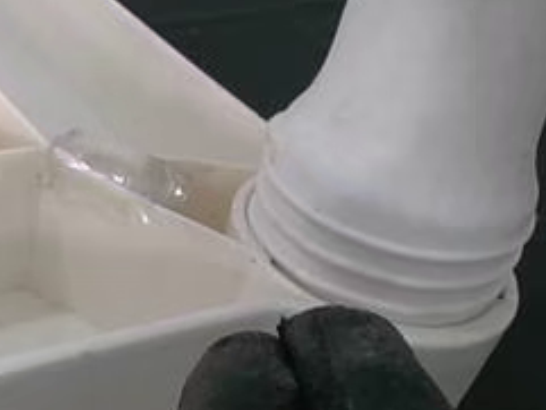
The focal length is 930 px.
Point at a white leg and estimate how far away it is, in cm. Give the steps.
Position in the image: (395, 193)
Opposite edges: (316, 82), (534, 151)
Span in the image = √((534 − 316)² + (151 − 82)²) = 229 px
Real span ≈ 4.1 cm
Depth = focal length × real span / span in the image = 930 × 4.1 / 229 = 16.7 cm
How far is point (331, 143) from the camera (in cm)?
16.2
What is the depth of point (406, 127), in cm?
15.6
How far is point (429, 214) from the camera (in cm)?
15.8
